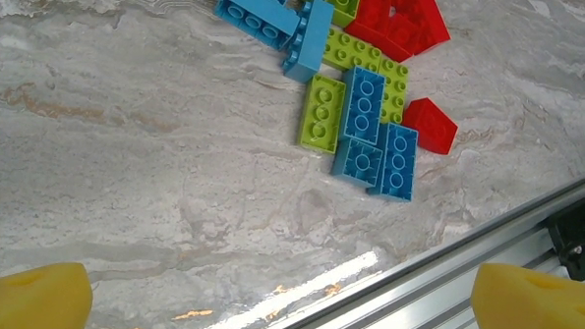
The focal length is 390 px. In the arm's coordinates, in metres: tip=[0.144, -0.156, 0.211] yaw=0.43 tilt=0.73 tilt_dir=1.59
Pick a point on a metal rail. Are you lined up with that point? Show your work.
Metal rail: at (447, 296)
Where the gripper would land if lowered vertically: (187, 244)
Offset right in the image ≈ 0.237 m
Offset up in the image ≈ -0.050 m
Image right, in the arm's axes = (cos(yaw), sin(yaw)) = (cos(0.43), sin(0.43)) = (0.909, 0.417)
Image up, in the arm's axes = (-sin(yaw), cos(yaw)) = (-0.417, 0.909)
Move = offset right × image right + offset up × image up = 0.237 × (0.909, 0.417) + (-0.050) × (-0.417, 0.909) = (0.236, 0.053) m
Target = tip + move = (0.144, -0.156) + (0.236, 0.053) = (0.380, -0.103) m
Length of the move = √(0.236² + 0.053²) = 0.242 m
Lined up (within 0.02 m)? 0.242 ≥ 0.02, so no
